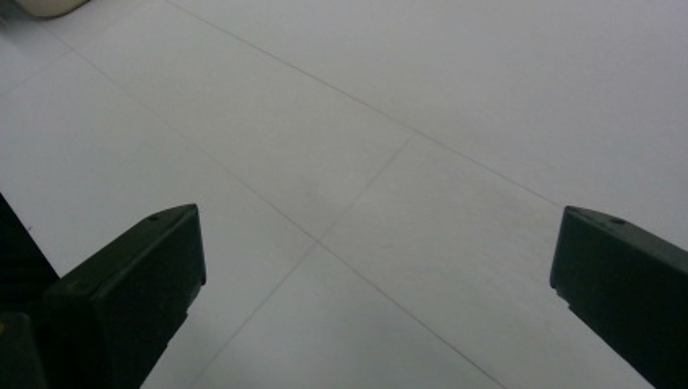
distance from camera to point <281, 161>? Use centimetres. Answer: 22 cm
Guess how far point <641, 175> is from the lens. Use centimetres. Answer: 19 cm
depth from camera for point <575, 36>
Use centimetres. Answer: 24 cm
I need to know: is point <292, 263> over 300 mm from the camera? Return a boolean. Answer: False
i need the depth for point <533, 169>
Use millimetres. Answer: 196 mm
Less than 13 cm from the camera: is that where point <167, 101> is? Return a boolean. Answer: False
